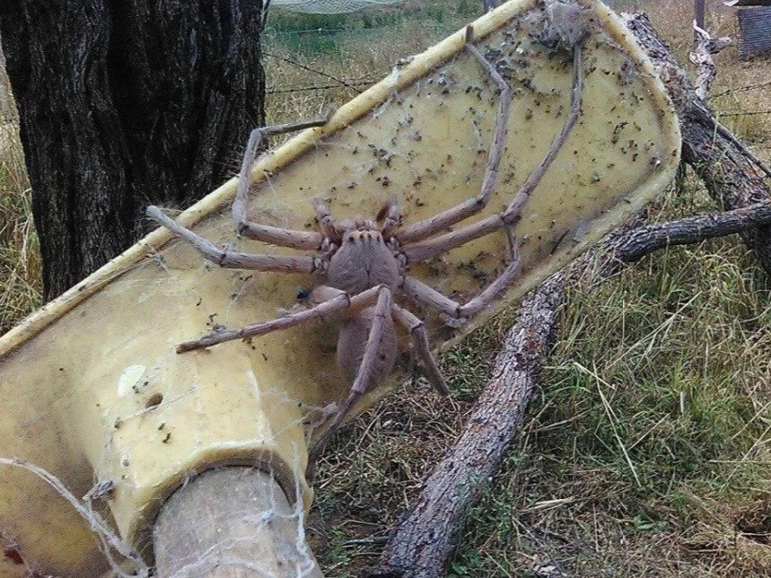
At what distance from the camera does the spider near (377, 262) appear?
43 centimeters.
Tell me how far into the scene the spot at (206, 101) sits, measured from the camera.
52 centimeters.
How far back from the lens is the spot at (351, 364)?
43 centimeters.
Kindly provide the distance between the spider near (377, 262) and the spot at (206, 101).
13 centimeters.
Please verify whether the lens is less than 20 centimeters from the spot at (416, 368).
No.
